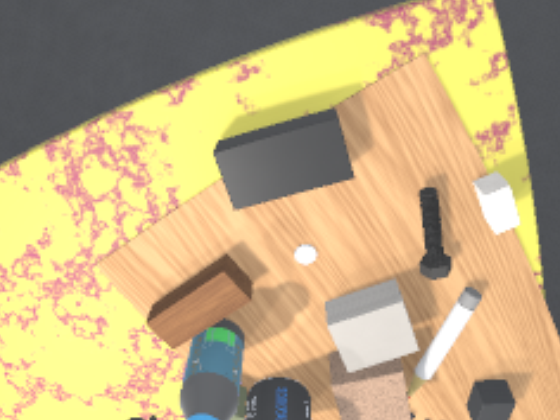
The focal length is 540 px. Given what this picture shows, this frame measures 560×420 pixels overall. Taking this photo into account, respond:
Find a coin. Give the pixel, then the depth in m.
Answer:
(304, 255), 0.459 m

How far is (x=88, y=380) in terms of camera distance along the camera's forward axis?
53.4 cm

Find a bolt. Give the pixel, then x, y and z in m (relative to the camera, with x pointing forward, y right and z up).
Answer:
[430,231], at (0.429, 0.123, -0.016)

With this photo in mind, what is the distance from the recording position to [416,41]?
386 mm

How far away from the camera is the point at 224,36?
105.5cm

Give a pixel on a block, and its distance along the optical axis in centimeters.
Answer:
(497, 202), 40.1 centimeters

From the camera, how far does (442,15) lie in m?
0.38

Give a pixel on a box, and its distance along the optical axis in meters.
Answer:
[283,160], 0.394 meters

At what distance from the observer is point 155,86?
3.606 feet

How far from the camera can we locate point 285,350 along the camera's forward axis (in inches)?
19.92

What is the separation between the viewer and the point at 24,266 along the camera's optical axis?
1.557 feet

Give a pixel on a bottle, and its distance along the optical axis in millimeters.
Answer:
(212, 383), 411 millimeters

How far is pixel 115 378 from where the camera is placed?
0.53 m
